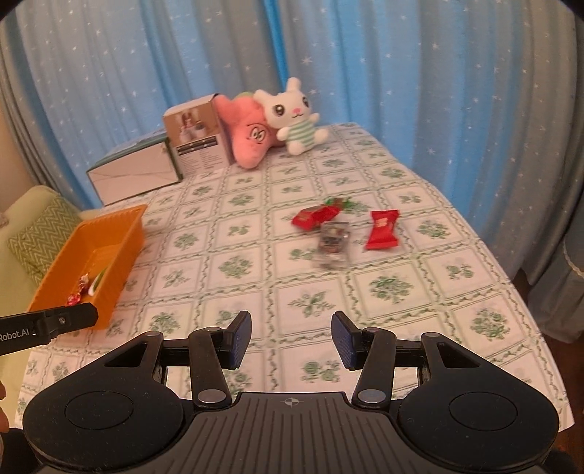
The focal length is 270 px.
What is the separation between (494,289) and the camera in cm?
27.8

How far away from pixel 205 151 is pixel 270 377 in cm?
56.4

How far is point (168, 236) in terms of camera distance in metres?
0.485

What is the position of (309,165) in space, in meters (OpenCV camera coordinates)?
(0.041, -0.193, 0.584)

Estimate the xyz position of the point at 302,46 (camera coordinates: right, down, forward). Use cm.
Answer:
(3.0, -58.8, 61.5)

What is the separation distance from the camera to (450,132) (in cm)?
73.2

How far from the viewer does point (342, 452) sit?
40 millimetres

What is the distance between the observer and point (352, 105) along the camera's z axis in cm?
77.1

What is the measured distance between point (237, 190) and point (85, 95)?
3.233 ft

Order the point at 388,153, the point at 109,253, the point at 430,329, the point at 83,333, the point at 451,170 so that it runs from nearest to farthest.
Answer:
the point at 430,329, the point at 83,333, the point at 109,253, the point at 388,153, the point at 451,170

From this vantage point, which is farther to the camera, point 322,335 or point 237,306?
point 237,306

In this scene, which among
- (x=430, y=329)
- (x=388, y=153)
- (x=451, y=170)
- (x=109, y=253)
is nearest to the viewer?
(x=430, y=329)

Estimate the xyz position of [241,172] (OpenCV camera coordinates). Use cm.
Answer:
(-11.7, -18.9, 61.7)

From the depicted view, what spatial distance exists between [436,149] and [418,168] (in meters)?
0.106

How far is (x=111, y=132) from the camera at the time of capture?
2.991 feet

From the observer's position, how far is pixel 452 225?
1.230 feet

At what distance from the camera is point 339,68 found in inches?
26.04

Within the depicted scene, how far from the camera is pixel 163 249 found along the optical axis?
462 millimetres

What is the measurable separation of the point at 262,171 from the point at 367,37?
55.2 centimetres

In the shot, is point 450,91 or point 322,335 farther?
point 450,91

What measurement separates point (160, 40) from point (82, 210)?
3.536ft

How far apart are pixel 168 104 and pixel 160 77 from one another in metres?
0.117

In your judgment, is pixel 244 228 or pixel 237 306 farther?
pixel 244 228
